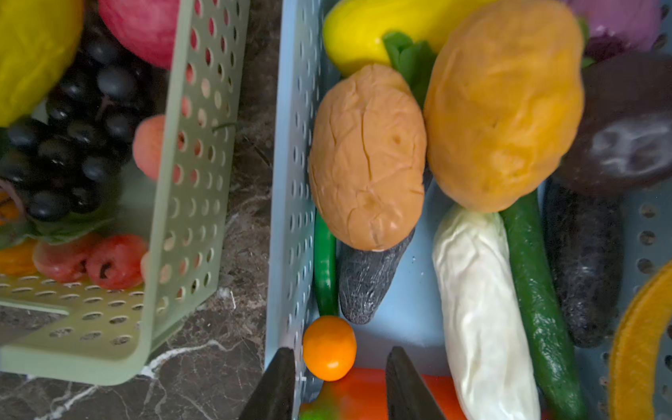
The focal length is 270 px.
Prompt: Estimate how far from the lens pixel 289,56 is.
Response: ~11.1 centimetres.

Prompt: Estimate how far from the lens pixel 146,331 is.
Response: ~11.5 centimetres.

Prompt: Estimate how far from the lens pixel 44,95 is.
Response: ~15.6 centimetres.

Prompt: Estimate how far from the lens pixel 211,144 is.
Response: ~15.7 centimetres.

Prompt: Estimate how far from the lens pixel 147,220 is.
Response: ~19.3 centimetres.

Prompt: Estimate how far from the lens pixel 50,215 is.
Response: ~15.0 centimetres.

